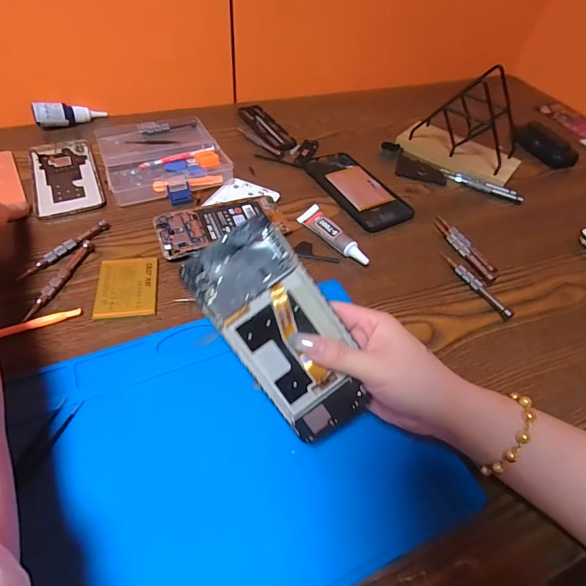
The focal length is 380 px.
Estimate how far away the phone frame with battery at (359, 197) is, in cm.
51.6
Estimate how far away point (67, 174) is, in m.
0.483
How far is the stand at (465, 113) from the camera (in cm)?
55.1
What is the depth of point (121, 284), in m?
0.377
